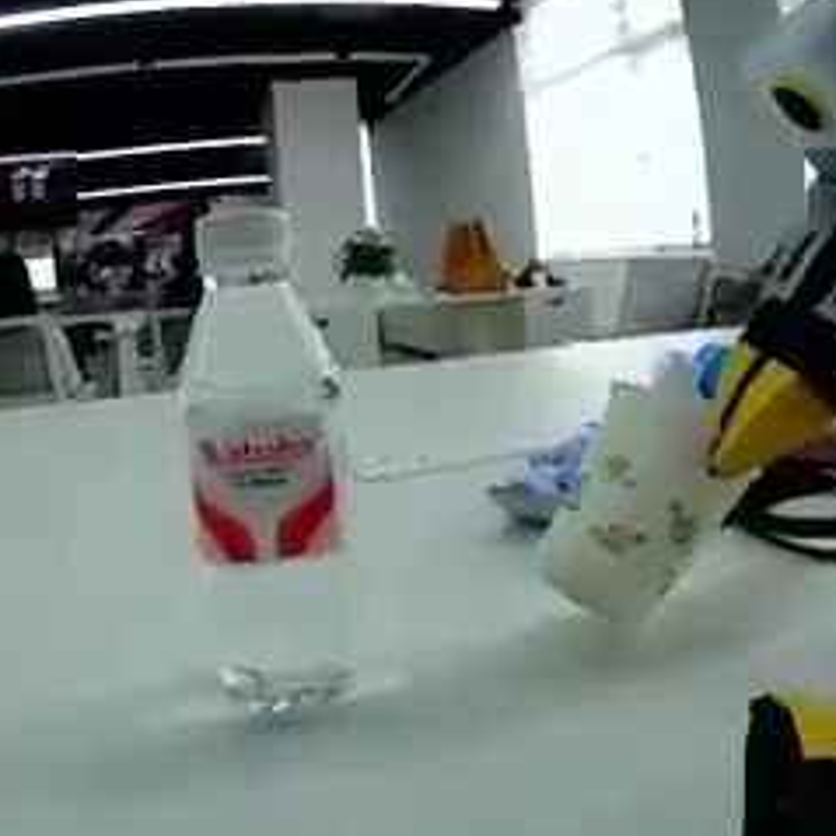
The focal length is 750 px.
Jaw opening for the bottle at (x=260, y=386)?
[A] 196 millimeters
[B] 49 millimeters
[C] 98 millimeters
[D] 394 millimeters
[B]
